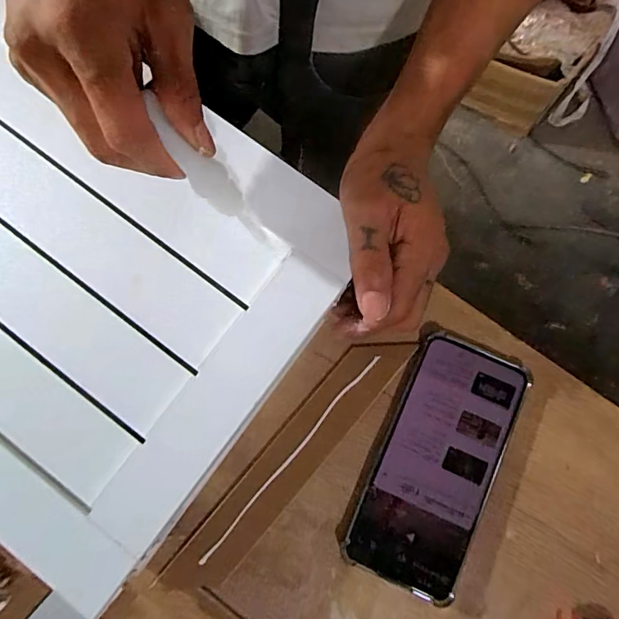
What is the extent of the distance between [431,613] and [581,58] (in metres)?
1.276

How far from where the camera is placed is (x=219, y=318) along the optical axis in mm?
276

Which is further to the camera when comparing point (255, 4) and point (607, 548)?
point (255, 4)

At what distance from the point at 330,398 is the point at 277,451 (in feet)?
0.170

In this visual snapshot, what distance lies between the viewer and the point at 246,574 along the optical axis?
1.003 ft

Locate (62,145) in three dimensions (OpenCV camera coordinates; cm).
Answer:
(-15.7, -10.5, 29.2)

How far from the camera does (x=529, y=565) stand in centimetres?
31.0

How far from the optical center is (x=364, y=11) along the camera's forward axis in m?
0.344

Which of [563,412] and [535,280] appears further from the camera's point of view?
[535,280]

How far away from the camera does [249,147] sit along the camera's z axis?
0.922ft

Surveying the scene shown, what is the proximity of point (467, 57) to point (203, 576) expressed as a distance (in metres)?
0.363

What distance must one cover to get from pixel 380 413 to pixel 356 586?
115 millimetres

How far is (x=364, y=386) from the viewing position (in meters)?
0.321

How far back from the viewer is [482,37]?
264 mm

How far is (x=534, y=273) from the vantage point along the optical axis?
1.352m

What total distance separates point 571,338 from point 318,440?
1.225 m

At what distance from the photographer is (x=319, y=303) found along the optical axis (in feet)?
0.899

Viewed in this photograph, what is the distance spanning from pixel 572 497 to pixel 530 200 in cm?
123.6

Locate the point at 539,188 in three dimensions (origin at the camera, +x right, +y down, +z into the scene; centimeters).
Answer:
(68.0, -35.8, 135.8)

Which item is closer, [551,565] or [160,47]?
[160,47]

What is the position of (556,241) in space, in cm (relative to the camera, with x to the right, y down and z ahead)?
(72.8, -19.9, 135.2)

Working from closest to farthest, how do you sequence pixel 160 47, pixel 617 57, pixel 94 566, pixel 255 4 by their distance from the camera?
pixel 160 47, pixel 94 566, pixel 255 4, pixel 617 57

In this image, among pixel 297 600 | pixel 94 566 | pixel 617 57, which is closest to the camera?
pixel 94 566
